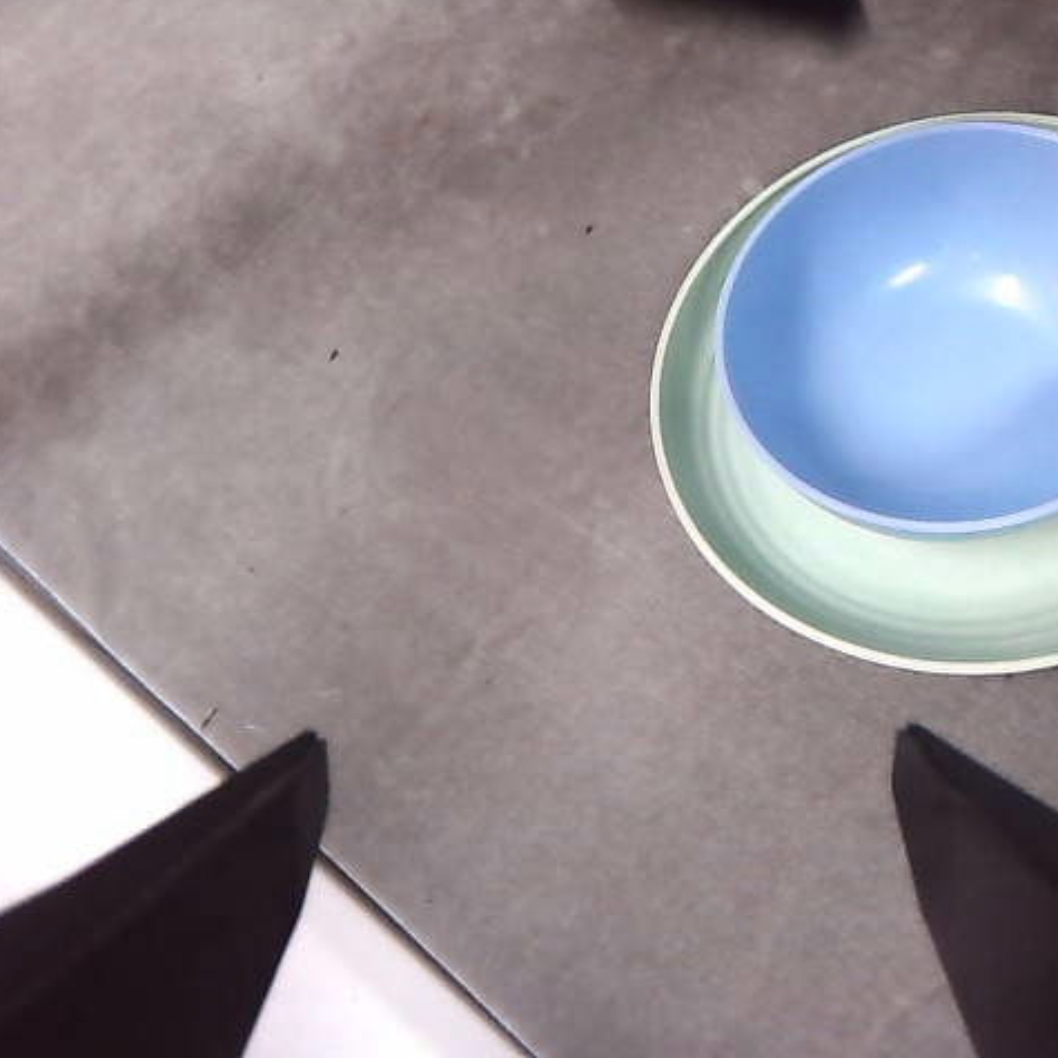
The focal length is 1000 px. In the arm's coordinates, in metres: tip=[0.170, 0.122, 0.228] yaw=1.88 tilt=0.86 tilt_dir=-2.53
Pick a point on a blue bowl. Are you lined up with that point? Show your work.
Blue bowl: pixel (961, 321)
Spot straight below the gripper: (831, 903)
Error right in the image ≈ 0.062 m
Error up in the image ≈ 0.191 m
Image right, in the arm's axes = (cos(yaw), sin(yaw)) = (cos(1.88), sin(1.88)) = (-0.304, 0.953)
Image up, in the arm's axes = (-sin(yaw), cos(yaw)) = (-0.953, -0.304)
Move = error right × image right + error up × image up = 0.062 × (-0.304, 0.953) + 0.191 × (-0.953, -0.304) = (-0.201, 0.001) m
New position = tip + move = (0.170, 0.122) + (-0.201, 0.001) = (-0.031, 0.123) m
Distance to move = √((-0.201)² + 0.001²) = 0.201 m
Lined up (within 0.02 m)? 0.201 ≥ 0.02, so no
